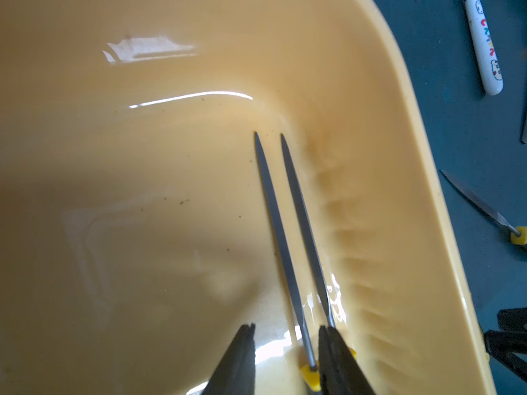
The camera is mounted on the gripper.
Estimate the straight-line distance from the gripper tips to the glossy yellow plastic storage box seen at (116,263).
7.6 centimeters.
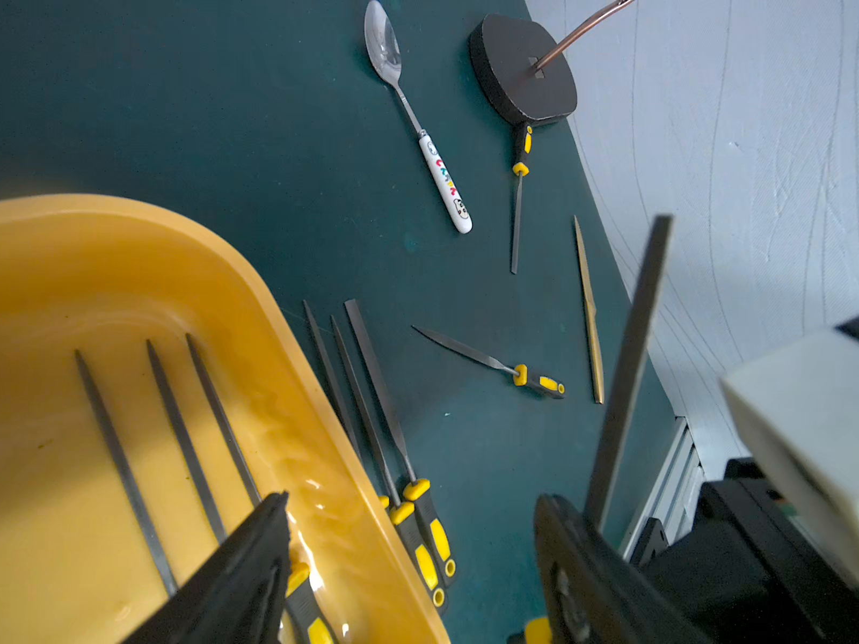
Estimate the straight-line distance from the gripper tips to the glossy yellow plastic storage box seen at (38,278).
14.4 centimeters.
